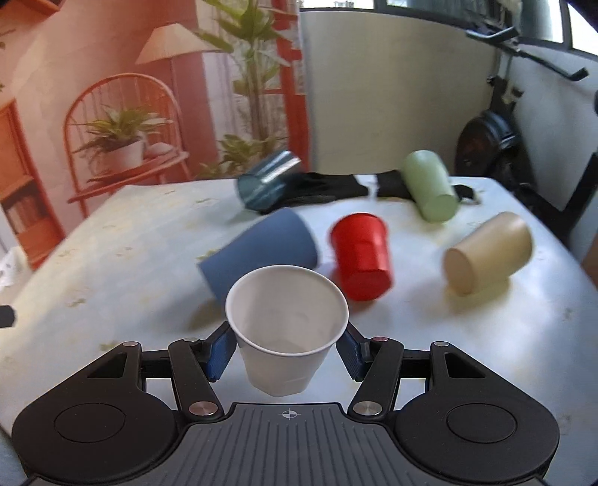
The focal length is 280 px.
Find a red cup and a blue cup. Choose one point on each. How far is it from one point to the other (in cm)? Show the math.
Red cup: pixel (358, 238), depth ≈ 24.9 cm
Blue cup: pixel (281, 238), depth ≈ 24.8 cm
Offset across the image ≈ 7.0 cm
Depth offset = 24.9 − 24.8 = 0.1 cm
Total distance = √(offset across the image² + depth offset²) = √(7.0² + 0.1²) = 7.0 cm
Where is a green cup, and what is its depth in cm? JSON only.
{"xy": [424, 172], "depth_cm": 35.0}
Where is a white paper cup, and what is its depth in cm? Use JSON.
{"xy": [287, 314], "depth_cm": 15.1}
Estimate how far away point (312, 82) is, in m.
1.086
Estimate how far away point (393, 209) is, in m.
0.384
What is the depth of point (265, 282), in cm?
14.6
